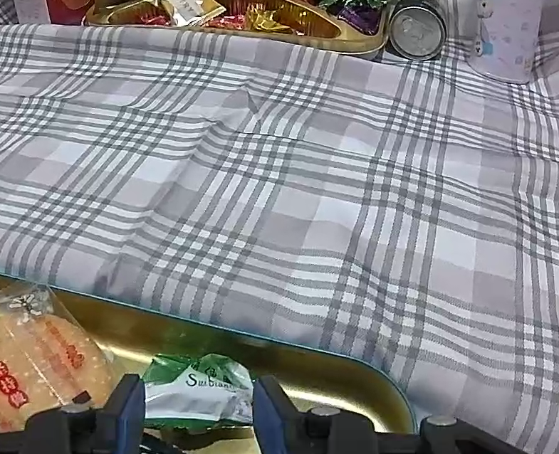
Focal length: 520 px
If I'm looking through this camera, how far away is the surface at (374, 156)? 35.6 cm
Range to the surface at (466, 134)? 38.2 cm
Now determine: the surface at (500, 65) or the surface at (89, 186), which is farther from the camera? the surface at (500, 65)
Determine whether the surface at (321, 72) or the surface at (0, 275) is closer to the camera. the surface at (0, 275)
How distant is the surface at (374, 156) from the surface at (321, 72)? 11.6 cm
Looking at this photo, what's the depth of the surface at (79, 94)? 42.1 cm
